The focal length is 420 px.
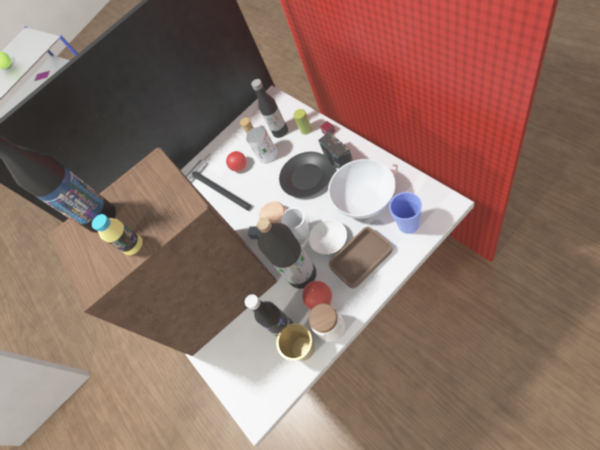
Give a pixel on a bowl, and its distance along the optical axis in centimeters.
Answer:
[361, 188], 128.6 centimeters

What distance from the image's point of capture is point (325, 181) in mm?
1322

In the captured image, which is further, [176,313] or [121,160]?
[121,160]

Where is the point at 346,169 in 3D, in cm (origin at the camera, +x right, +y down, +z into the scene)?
(14.1, -16.6, 127.6)

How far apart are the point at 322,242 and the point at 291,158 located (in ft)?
1.088

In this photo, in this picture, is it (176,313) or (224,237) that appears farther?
(176,313)

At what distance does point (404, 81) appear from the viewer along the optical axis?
1.286 meters

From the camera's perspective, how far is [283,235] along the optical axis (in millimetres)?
987

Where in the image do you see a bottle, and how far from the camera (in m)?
(118, 235), 0.811 m

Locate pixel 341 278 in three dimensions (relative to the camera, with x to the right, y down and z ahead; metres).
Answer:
(0.113, 0.145, 1.149)

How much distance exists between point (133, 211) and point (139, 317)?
9.32 inches

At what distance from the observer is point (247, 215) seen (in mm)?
1368

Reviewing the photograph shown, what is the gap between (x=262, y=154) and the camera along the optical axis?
1.404 m

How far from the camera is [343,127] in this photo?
56.11 inches

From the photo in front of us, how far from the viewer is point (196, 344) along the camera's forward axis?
3.829ft

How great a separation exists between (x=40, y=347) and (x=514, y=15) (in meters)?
2.537

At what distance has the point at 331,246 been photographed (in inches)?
48.17

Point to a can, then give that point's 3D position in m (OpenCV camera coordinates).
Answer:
(272,211), at (-0.084, -0.040, 1.303)

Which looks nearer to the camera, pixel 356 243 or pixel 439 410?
pixel 356 243

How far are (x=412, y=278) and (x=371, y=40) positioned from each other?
1.024 m
